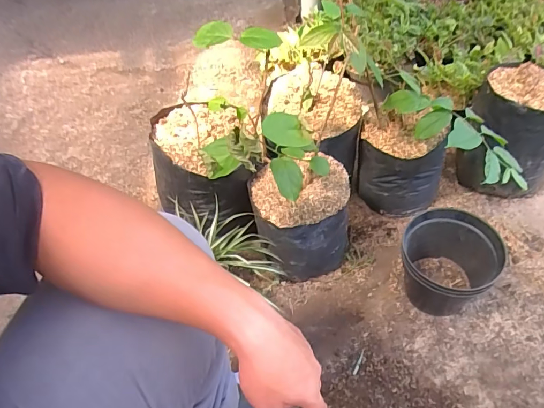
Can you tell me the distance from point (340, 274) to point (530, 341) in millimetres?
374

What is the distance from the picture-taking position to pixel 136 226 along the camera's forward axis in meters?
0.32

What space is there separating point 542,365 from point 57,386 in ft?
2.37

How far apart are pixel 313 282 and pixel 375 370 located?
0.21 meters

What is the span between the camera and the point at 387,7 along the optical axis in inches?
43.20

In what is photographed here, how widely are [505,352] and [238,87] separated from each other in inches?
41.93

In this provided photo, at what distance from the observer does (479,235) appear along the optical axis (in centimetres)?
69.3

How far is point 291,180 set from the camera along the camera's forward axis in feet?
1.89

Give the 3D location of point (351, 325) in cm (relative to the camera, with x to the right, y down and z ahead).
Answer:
(15.6, 23.6, 74.2)

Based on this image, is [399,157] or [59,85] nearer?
[399,157]

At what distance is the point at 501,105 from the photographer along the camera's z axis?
30.20 inches

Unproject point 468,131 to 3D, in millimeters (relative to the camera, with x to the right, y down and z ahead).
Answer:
(328, -119, 638)

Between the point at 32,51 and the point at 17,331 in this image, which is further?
the point at 32,51

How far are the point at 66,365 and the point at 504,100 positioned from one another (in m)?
0.83

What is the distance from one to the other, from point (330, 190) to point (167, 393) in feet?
1.46

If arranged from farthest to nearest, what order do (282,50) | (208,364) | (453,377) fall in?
(282,50)
(453,377)
(208,364)

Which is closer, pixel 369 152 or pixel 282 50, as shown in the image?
pixel 369 152

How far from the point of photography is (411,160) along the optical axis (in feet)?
2.50

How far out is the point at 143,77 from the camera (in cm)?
142.7

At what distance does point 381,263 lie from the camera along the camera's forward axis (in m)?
0.83

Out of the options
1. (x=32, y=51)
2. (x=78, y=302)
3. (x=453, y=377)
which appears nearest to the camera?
(x=78, y=302)

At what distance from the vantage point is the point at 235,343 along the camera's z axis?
0.31 metres

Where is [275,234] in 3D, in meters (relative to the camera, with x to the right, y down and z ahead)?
(0.010, 0.057, 0.709)
